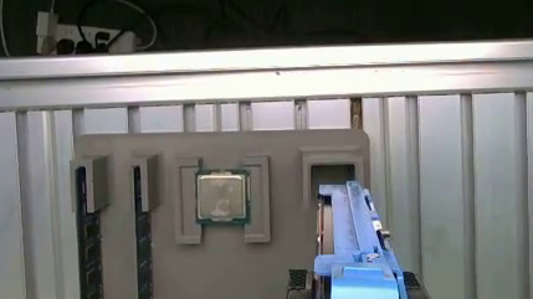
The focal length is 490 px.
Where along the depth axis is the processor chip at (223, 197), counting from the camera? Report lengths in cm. 33.3
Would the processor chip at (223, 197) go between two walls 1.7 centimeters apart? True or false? False.
